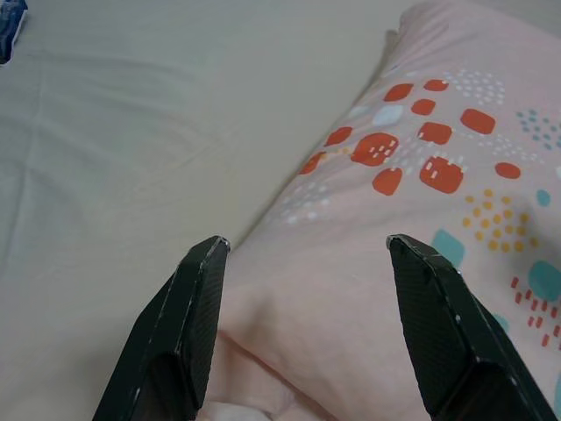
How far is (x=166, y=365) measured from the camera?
6.8 centimetres

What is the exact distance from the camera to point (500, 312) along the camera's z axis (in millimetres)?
232

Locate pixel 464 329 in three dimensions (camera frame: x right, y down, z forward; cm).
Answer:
(3.5, 2.4, 7.0)

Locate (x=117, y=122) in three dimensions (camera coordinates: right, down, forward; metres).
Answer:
(-0.228, -0.118, 0.486)

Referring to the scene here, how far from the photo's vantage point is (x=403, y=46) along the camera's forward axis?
17.30 inches

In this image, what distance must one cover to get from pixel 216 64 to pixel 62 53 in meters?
0.251

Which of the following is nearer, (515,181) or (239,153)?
(515,181)

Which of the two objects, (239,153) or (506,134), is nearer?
(506,134)

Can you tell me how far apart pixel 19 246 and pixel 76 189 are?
0.280 ft

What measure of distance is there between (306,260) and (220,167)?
244 mm

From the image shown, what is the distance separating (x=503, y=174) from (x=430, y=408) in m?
0.258

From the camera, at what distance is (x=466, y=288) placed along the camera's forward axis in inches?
3.11

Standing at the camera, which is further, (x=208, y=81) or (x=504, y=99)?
(x=208, y=81)

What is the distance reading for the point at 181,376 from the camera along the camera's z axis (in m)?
0.071

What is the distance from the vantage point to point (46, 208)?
1.343 feet

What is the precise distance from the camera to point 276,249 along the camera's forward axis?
237mm

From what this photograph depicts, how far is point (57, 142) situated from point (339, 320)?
442 mm

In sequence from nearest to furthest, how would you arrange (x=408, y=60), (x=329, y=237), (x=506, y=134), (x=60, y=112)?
(x=329, y=237)
(x=506, y=134)
(x=408, y=60)
(x=60, y=112)

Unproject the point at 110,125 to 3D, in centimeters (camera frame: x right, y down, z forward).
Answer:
(-23.6, -11.3, 48.3)

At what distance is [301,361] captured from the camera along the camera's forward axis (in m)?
0.219

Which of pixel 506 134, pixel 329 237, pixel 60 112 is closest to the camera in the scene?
pixel 329 237

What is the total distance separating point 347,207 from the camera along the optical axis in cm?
25.9

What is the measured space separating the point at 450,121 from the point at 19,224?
0.459 meters
